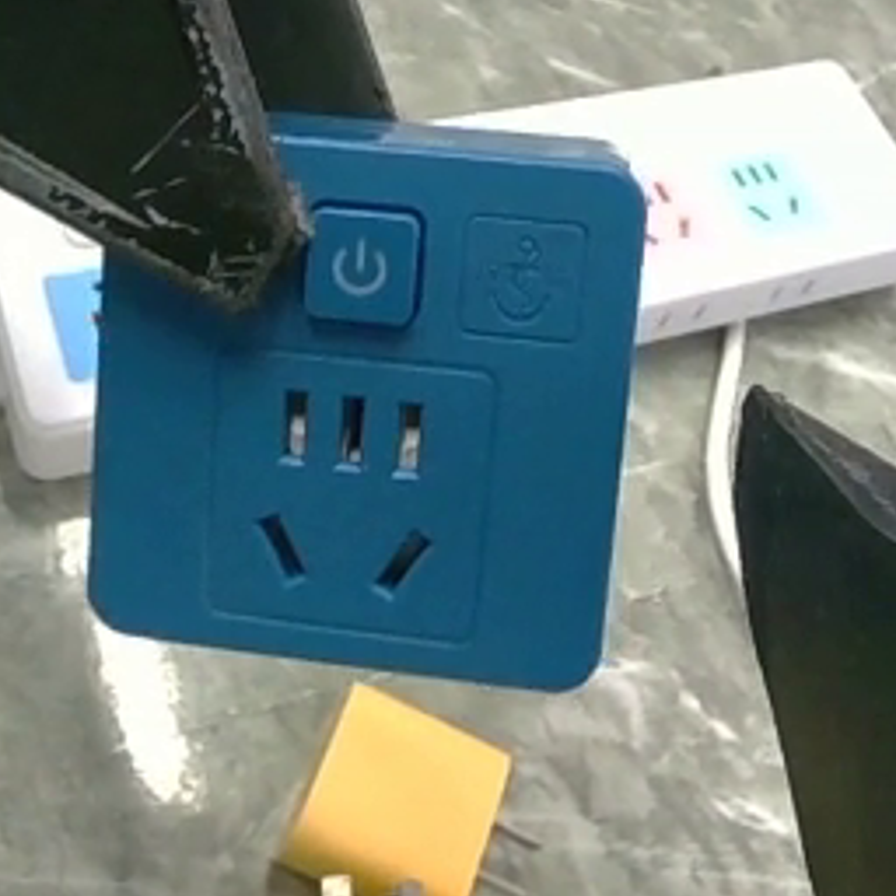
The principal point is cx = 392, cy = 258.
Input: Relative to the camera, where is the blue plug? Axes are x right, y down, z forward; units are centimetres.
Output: -0.3, 2.4, 15.1
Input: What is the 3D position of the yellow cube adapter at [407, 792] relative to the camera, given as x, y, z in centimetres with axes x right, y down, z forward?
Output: 0.4, 12.2, 31.4
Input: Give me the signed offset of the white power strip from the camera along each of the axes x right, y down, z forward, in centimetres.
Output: 12.7, -1.9, 44.0
